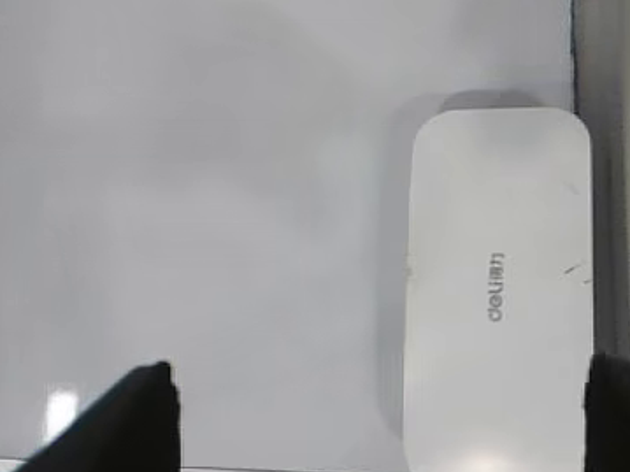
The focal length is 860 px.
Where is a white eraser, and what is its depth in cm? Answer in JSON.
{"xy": [499, 336], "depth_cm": 28.2}
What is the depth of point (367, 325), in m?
0.328
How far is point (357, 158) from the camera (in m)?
0.343
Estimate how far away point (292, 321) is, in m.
0.335
